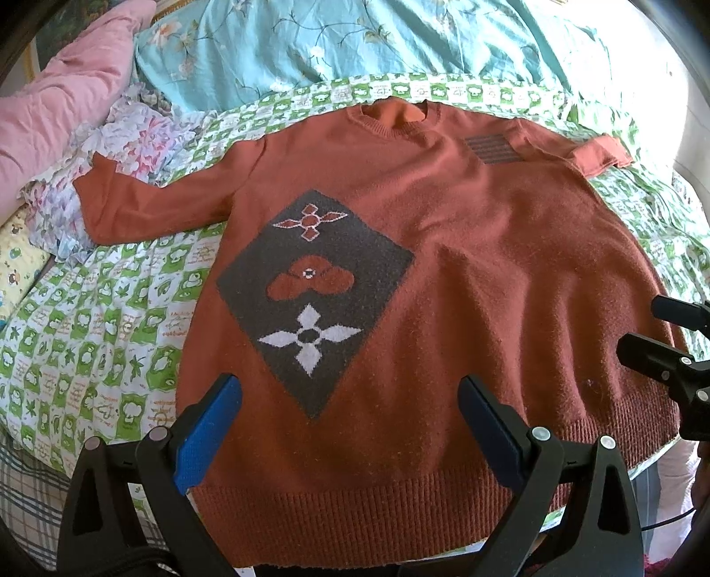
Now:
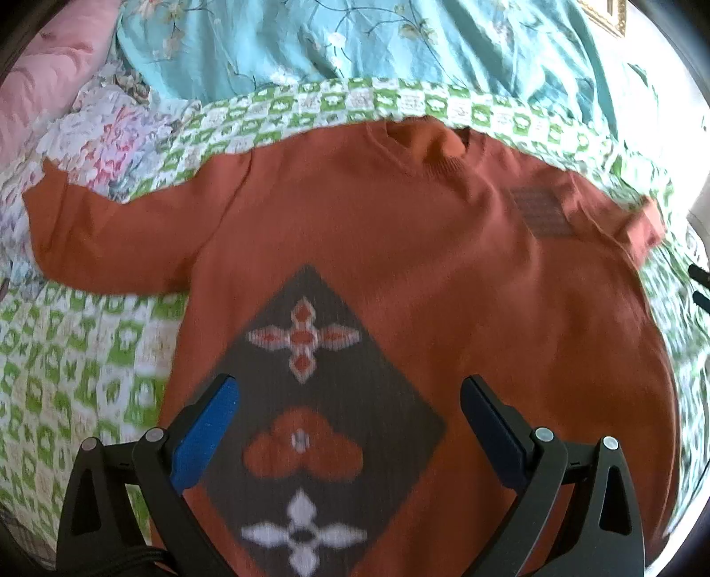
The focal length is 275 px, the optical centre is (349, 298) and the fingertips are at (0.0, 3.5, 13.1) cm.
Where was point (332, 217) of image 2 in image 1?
[327, 164]
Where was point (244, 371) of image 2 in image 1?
[270, 242]
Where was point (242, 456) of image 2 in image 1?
[267, 289]
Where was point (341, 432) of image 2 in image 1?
[337, 265]
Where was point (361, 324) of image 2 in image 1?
[348, 209]
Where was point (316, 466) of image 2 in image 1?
[320, 287]
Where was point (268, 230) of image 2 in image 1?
[283, 176]
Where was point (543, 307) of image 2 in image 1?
[492, 199]
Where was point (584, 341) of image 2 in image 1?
[533, 218]
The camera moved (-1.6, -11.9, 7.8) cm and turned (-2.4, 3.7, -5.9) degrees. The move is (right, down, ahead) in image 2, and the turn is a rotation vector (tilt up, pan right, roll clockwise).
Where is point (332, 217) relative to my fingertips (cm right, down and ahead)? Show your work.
In image 1: (327, 164)
Lens distortion: too large to triangulate
Estimated depth: about 24.4 cm
Right of the camera: about -1.6 cm
Down from the camera: about -7.4 cm
From the fingertips = (right, down, depth) - fingertips = (-1.6, -7.4, 24.4) - (0.0, 3.5, 13.1) = (-1.6, -10.9, 11.3) cm
Between the fingers? no
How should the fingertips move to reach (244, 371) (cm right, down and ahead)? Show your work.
In image 1: (270, 242)
Lens distortion: small
Without the rotation = (270, 242) rotated by (2.4, -3.7, 5.9) degrees = (257, 220)
Disparity in y = 220 - 371 = -151 px
Pixels from centre = 220 - 298 = -78 px
Depth = (focal length * move down - pixels from centre * move ahead) / disparity = (275 * (-11.9) - (-78) * 7.8) / (-151) = (-3272.5 - (-608.4)) / (-151) = -2664.1 / (-151) = 17.6 cm
Right of the camera: about -7.3 cm
Down from the camera: about 5.1 cm
From the fingertips = (right, down, depth) - fingertips = (-7.3, 5.1, 17.6) - (0.0, 3.5, 13.1) = (-7.3, 1.6, 4.5) cm
Between the fingers? no
